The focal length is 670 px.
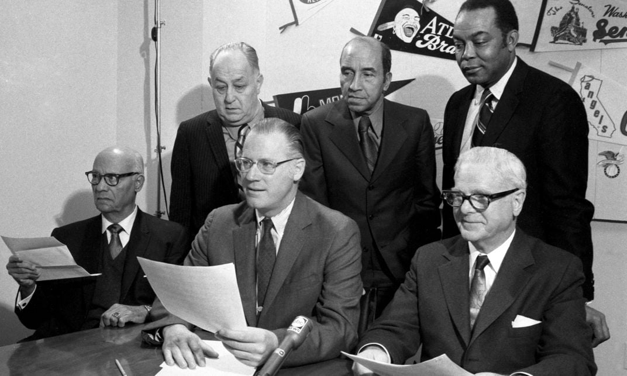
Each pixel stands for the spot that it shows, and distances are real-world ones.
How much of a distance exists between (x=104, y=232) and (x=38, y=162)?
4.19ft

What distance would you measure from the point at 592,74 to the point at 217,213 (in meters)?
2.15

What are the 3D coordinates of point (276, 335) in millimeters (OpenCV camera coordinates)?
(-114, 461, 2088)

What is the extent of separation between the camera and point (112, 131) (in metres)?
4.95

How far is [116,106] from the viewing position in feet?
16.3

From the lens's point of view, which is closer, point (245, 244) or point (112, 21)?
point (245, 244)

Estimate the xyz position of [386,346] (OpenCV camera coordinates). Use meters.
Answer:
(0.23, 0.51, 2.14)

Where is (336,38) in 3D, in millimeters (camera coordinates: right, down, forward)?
(140, -928, 4152)

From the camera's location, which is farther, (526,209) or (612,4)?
(612,4)

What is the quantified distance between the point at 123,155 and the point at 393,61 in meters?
1.65

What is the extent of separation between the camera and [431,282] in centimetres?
231

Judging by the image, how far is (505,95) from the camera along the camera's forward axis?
279 centimetres

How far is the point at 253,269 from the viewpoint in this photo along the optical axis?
96.2 inches

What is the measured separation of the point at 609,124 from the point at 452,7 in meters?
1.07

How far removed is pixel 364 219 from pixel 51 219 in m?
2.47

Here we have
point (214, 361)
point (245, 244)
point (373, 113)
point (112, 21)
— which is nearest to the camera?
point (214, 361)

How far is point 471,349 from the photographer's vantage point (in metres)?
2.17

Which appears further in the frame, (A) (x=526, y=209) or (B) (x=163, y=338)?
(A) (x=526, y=209)

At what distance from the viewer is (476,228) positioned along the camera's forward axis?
2266 millimetres

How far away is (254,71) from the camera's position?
3.31 m

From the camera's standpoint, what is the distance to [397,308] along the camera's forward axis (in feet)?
7.62

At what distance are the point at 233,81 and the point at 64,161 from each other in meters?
1.88

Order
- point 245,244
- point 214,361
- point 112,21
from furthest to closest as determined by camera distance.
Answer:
point 112,21
point 245,244
point 214,361
